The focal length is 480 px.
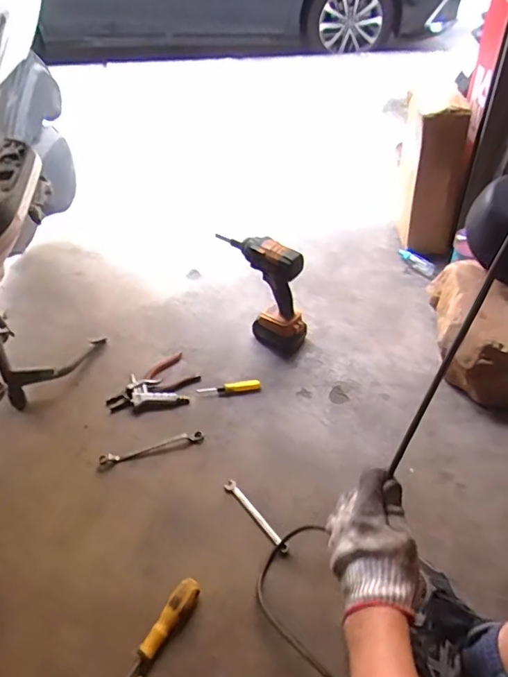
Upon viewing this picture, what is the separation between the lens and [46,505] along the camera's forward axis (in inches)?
33.08

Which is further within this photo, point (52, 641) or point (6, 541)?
point (6, 541)

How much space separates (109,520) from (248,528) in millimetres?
239

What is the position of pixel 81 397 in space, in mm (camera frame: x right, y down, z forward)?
(-367, 125, 1023)

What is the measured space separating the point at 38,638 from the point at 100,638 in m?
0.091

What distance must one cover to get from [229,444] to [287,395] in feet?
0.549

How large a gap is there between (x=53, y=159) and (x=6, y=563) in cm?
87.5

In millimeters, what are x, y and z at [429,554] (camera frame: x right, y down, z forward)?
(269, 332, 738)

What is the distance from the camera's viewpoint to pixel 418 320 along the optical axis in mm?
1190

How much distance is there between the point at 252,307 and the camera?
1210 mm

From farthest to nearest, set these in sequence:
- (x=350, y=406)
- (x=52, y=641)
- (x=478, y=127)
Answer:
(x=478, y=127) > (x=350, y=406) > (x=52, y=641)

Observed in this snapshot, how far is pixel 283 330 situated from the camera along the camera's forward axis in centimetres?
108.2

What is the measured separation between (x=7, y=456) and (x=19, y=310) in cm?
52.5

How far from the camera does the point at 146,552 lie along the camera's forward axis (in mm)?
775

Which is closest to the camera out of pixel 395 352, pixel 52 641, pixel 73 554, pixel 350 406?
pixel 52 641

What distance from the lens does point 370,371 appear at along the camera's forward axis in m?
1.055

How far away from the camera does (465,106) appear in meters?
1.190

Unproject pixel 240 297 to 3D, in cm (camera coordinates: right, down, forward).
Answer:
(-3.6, -10.8, 127.4)

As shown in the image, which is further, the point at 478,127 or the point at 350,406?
the point at 478,127

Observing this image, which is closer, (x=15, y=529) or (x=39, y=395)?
(x=15, y=529)

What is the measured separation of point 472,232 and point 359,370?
0.372m

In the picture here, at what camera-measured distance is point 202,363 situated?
1.080 metres

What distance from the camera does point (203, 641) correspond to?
0.673 meters
